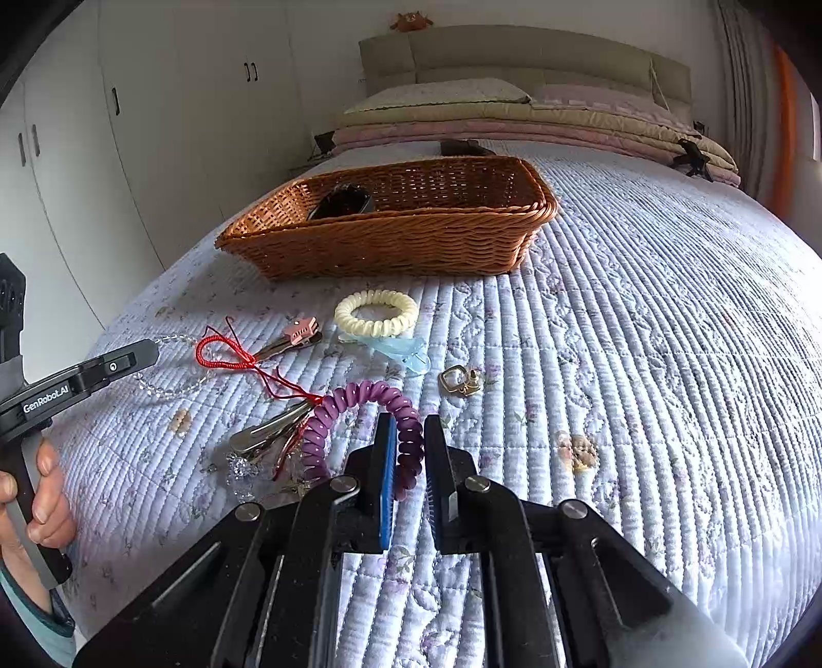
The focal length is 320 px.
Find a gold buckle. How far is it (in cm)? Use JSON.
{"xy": [459, 381], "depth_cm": 16.9}
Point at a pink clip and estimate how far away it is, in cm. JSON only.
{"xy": [301, 332], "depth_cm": 20.1}
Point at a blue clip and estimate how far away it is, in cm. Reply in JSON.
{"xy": [398, 350], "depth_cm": 18.1}
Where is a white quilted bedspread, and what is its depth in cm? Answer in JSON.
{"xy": [642, 360], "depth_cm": 15.7}
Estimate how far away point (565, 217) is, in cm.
31.8
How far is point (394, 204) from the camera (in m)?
0.345
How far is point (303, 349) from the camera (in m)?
0.204
